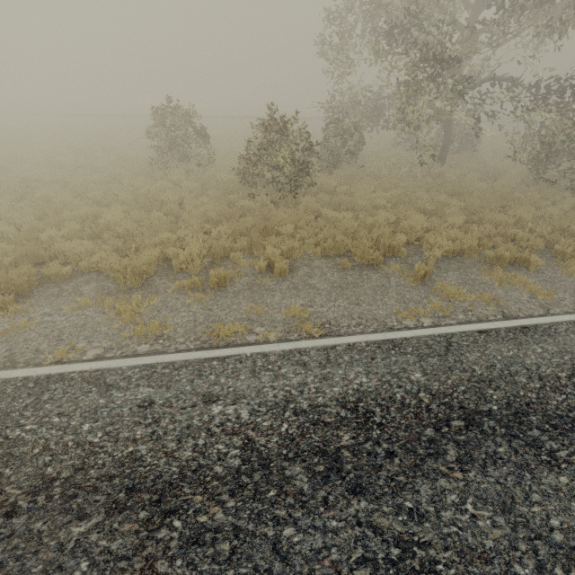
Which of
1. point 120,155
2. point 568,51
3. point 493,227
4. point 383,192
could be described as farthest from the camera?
point 568,51

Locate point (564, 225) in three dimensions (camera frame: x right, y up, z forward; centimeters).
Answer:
(865, 192, 897)

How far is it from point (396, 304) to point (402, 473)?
3488mm

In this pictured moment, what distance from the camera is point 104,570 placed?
2.42 metres

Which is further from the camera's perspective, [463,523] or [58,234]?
[58,234]

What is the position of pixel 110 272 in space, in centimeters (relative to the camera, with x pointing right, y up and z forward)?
(-396, 33, 645)

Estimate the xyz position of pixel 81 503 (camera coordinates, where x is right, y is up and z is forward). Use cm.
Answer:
(-202, -212, 282)

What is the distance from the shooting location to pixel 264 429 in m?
3.48

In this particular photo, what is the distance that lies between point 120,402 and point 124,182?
11.7 metres

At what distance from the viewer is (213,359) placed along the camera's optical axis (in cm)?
445

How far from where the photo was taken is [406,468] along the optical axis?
10.3 ft

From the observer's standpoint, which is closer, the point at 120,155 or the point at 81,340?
the point at 81,340

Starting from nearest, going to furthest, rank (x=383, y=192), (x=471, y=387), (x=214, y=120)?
(x=471, y=387)
(x=383, y=192)
(x=214, y=120)

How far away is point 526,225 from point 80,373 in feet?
40.3

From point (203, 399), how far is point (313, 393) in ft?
4.84

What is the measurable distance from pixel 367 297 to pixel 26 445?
573 cm

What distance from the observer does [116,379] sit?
410cm

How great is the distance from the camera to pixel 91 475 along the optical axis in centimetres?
303

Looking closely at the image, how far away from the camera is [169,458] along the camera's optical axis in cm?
318

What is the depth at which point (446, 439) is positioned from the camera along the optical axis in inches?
134

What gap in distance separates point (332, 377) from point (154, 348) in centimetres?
296

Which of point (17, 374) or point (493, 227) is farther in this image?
point (493, 227)

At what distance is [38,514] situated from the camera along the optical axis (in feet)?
8.98
